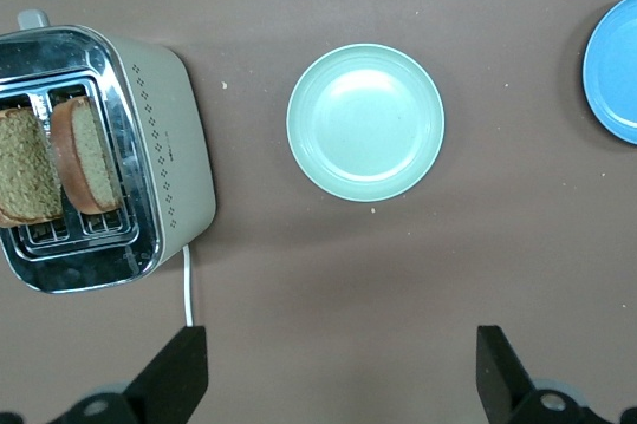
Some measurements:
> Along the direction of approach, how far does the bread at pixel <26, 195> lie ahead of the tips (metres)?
Approximately 0.253 metres.
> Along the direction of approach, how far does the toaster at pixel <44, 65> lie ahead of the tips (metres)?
Approximately 0.257 metres.
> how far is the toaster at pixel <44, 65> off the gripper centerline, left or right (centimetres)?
I'd say 28.7 centimetres to the left.
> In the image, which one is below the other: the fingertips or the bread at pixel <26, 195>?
The fingertips appear below the bread at pixel <26, 195> in the image.
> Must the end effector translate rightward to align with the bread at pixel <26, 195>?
No
